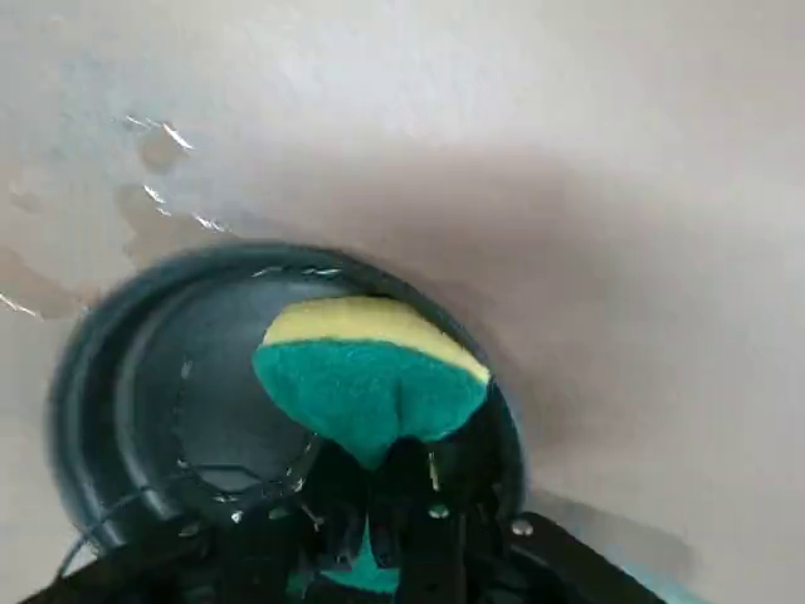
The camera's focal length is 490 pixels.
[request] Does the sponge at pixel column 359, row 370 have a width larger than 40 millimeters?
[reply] yes
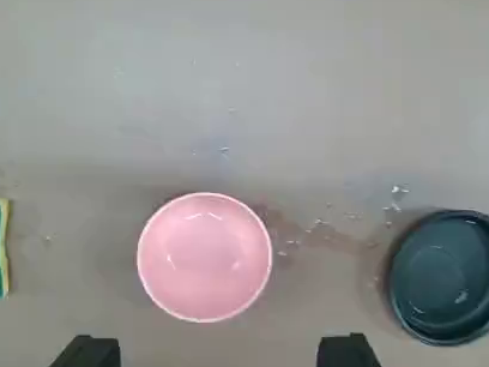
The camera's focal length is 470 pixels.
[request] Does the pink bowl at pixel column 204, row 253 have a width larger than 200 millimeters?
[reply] no
